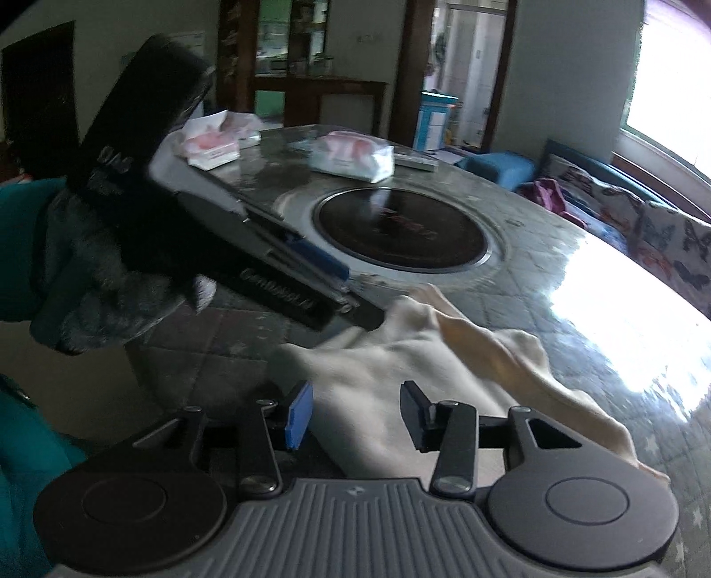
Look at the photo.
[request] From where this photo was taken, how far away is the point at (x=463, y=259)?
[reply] Approx. 37.8 cm
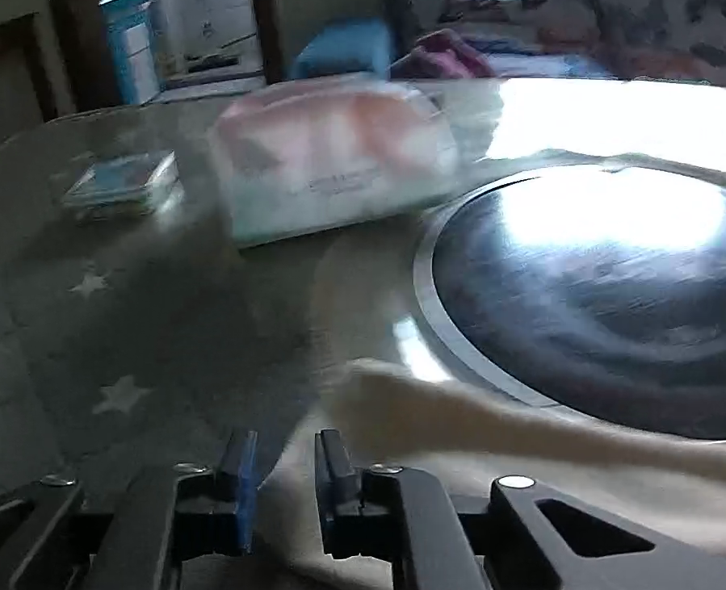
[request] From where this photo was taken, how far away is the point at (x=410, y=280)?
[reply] Approx. 28.2 cm
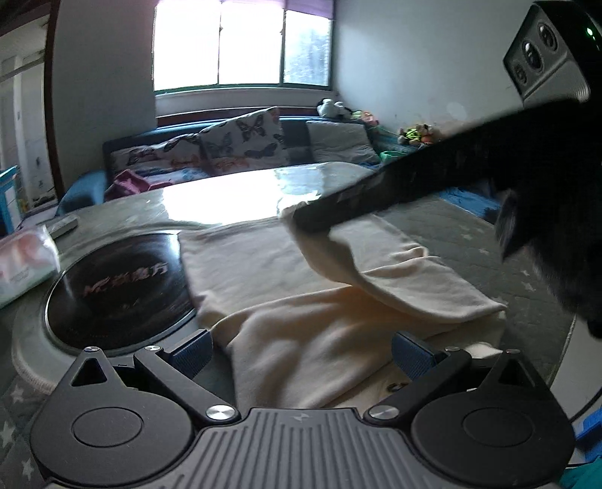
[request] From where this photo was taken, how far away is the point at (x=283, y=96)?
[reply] Approx. 259.4 cm
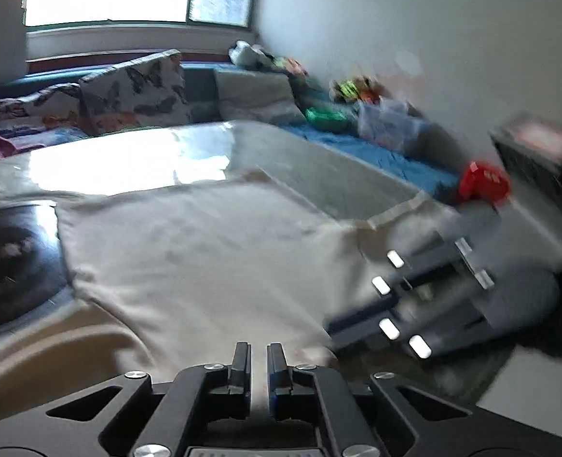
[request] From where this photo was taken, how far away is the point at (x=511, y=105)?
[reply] Approx. 164.1 cm
